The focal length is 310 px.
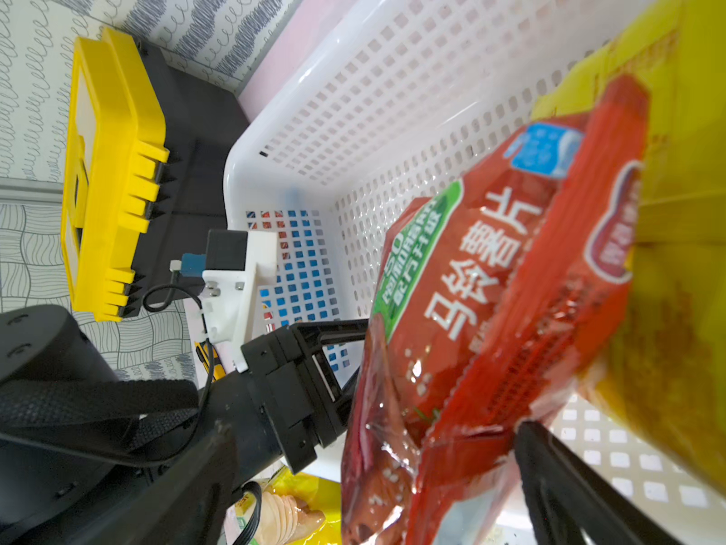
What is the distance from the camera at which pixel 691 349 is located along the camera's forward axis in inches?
2.91

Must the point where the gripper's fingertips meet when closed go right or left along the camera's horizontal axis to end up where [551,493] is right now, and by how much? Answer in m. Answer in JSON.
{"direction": "right", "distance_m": 0.042}

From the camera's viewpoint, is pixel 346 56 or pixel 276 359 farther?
pixel 346 56

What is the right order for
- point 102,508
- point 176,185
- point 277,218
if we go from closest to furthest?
point 102,508, point 277,218, point 176,185

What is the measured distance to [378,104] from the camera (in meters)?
0.23

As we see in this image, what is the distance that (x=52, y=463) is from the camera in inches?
4.60

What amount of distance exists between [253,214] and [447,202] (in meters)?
0.26

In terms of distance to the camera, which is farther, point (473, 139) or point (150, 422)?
point (473, 139)

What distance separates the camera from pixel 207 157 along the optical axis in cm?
37.2

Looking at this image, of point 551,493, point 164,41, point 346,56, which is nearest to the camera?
point 551,493

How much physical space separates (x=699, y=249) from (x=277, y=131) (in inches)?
10.14

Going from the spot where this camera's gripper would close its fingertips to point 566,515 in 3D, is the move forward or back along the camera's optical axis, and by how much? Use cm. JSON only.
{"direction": "back", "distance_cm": 2.8}

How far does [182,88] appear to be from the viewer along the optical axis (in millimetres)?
382

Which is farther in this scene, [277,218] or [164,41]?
[164,41]

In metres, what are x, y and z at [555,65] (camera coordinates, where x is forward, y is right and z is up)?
(0.197, 0.129, 0.129)

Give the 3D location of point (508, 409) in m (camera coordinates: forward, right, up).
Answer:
(0.075, 0.036, -0.032)

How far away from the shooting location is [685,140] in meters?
0.07

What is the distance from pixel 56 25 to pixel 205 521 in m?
0.53

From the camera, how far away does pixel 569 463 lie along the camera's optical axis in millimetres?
69

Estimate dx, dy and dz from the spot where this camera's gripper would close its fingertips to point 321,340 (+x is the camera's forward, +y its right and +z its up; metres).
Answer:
(0.098, -0.030, 0.009)

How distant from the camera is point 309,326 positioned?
0.19 m

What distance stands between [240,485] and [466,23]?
10.97 inches

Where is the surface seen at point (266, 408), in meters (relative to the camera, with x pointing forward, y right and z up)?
(0.155, -0.048, -0.063)

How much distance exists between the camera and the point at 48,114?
1.516 feet

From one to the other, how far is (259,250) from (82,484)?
0.13 meters

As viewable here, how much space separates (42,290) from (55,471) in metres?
0.65

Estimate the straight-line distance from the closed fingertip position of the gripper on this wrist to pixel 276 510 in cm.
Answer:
29.7
